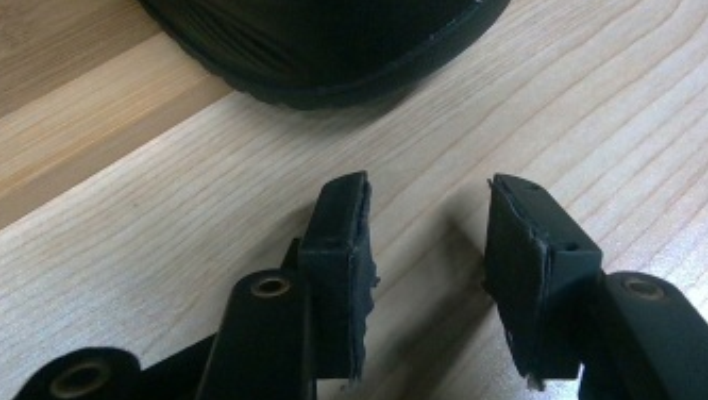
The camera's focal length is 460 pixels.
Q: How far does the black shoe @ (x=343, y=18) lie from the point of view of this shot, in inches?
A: about 3.3 in
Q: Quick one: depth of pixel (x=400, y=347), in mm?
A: about 102 mm
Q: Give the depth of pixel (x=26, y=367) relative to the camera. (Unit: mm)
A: about 106 mm
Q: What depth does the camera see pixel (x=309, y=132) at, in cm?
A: about 12.4 cm
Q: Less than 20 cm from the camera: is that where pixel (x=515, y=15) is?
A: yes
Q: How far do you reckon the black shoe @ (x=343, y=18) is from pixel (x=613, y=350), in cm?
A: about 6.9 cm
